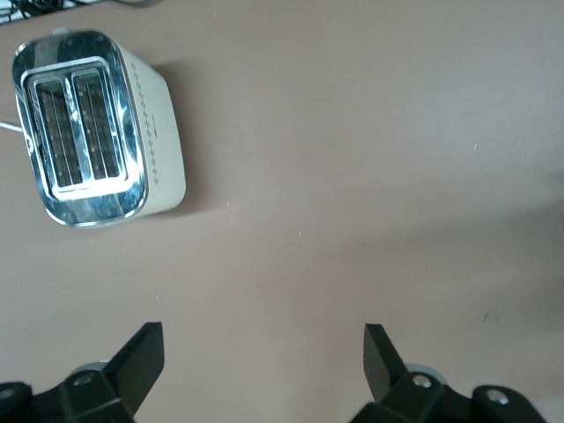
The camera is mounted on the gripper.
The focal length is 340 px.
Query: What is the direct line distance between the spot at pixel (337, 361) and the spot at pixel (420, 93) (mm)? Roughly is fine. Leave out the unit.
Result: 507
Query: How far back from the lens is the spot at pixel (236, 263) (mm)? Roughly is fine. Leave out the unit.
Result: 631
Query: In this picture, how far from the camera is the spot at pixel (238, 70) (mm)? Roughly is fine. Leave out the unit.
Result: 595
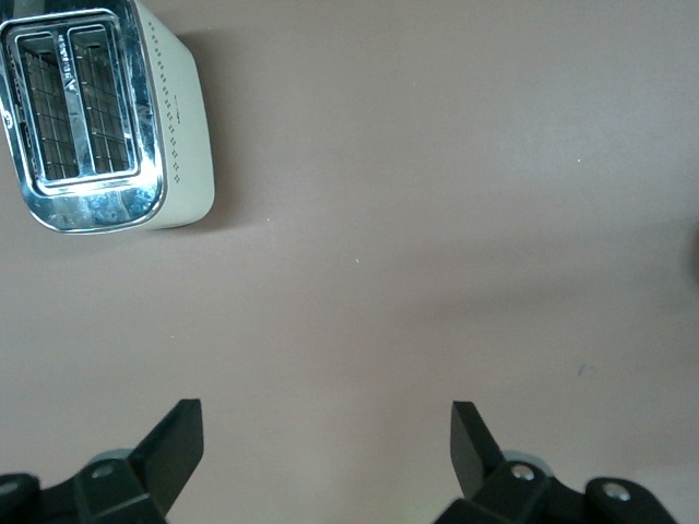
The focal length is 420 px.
Query: What is the direct line distance between the spot at pixel (490, 425) and the spot at pixel (470, 27) (mm)? Roughly is fine. Leave out the unit.
Result: 572
Query: How far back from the lens is the spot at pixel (588, 334) (mm)? Roughly is fine. Leave out the unit.
Result: 622
Query: In this picture, how far from the camera is the spot at pixel (632, 473) (mm)? Roughly is fine. Leave out the unit.
Result: 650
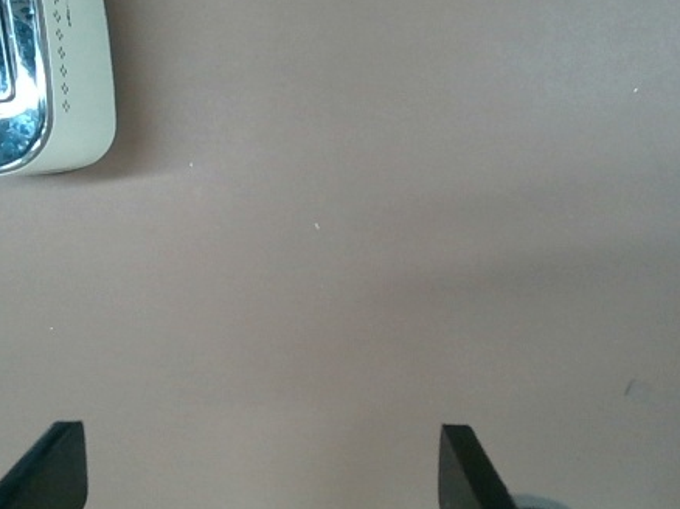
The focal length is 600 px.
Query: What is the direct line distance between the spot at pixel (207, 84) and the spot at pixel (548, 430) (mm)? Roughly is fine. Leave out the unit.
Result: 507
Query: How far back from the lens is the spot at pixel (541, 385) (mm)? Roughly is fine. Leave out the unit.
Result: 653
Query: In this picture, how far from the camera is the spot at pixel (345, 204) (mm)? Roughly is fine. Leave out the unit.
Result: 607
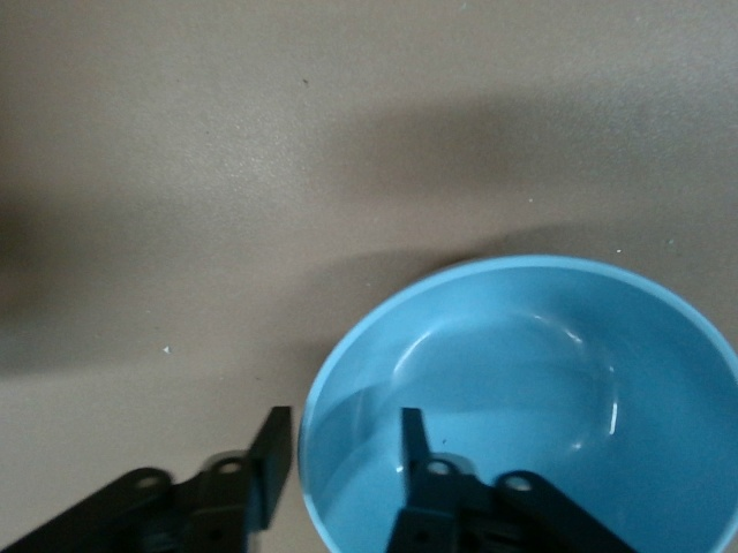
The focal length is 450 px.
Query: What is the direct line distance between the spot at pixel (235, 278) and the spot at pixel (172, 355) (mm)? Roughly is fine. Leave out the unit.
Result: 46
Query: How far back from the lens is the spot at pixel (631, 204) (mm)? Roughly is fine. Leave out the unit.
Result: 163
Query: In this picture, how far from the camera is the spot at pixel (149, 355) (mm)? Roughly is fine. Leave out the unit.
Result: 190
